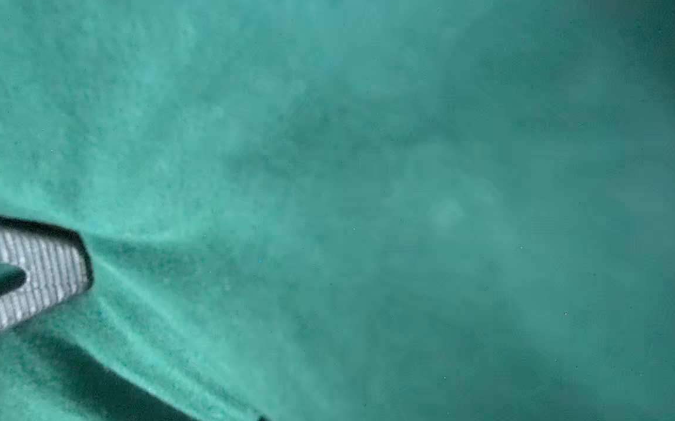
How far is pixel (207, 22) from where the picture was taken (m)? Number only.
0.057

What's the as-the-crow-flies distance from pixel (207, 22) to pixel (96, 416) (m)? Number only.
0.095

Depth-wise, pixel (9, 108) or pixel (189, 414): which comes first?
pixel (9, 108)

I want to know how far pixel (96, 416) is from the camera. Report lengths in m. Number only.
0.095

